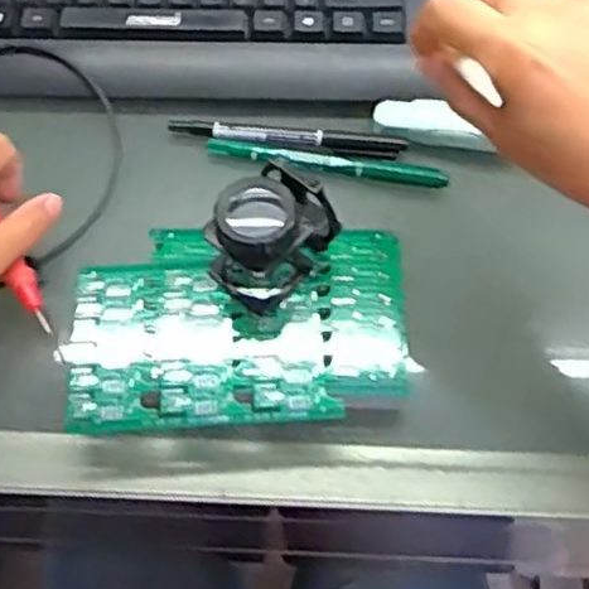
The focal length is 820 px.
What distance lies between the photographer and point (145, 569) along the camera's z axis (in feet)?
1.959

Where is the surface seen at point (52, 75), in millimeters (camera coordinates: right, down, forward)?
(-145, -132, 485)

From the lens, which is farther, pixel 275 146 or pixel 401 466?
pixel 275 146

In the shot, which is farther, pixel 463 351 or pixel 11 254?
pixel 463 351

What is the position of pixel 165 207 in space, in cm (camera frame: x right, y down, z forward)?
(-7.4, -5.0, 46.9)

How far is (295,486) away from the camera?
400 mm

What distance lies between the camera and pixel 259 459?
0.405m

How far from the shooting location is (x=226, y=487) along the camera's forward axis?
1.312 ft

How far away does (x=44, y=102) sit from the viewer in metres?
0.484

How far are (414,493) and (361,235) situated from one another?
0.132m

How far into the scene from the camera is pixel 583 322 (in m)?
0.526

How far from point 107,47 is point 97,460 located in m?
0.244

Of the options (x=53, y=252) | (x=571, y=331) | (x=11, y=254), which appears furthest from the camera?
(x=571, y=331)

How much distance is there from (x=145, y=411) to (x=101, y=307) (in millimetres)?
61

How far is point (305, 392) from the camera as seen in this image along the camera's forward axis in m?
0.391

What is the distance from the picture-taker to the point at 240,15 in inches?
19.37

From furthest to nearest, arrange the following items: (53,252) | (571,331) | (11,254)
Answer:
(571,331) > (53,252) > (11,254)

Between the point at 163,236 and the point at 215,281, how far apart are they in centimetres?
4.0

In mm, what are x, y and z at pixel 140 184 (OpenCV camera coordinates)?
(-89, -64, 471)

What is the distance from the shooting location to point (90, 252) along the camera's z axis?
1.484ft

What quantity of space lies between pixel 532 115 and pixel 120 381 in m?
0.220

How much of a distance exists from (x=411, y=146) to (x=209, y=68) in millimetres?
129
